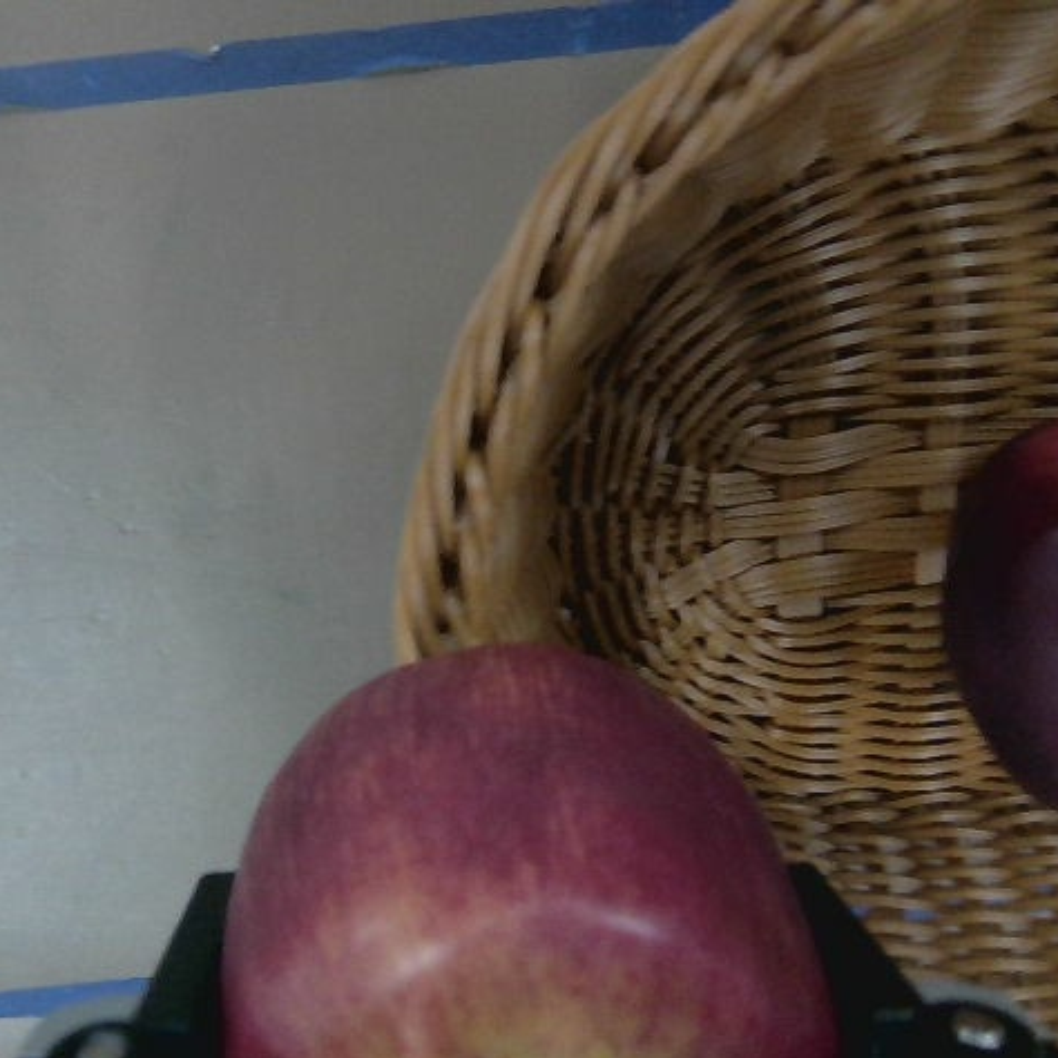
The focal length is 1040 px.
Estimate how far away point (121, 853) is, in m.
0.28
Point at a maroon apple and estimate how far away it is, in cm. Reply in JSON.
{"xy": [1056, 617], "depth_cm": 19.8}
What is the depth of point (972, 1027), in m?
0.10
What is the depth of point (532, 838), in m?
0.11
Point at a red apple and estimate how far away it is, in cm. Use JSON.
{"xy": [525, 871], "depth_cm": 10.4}
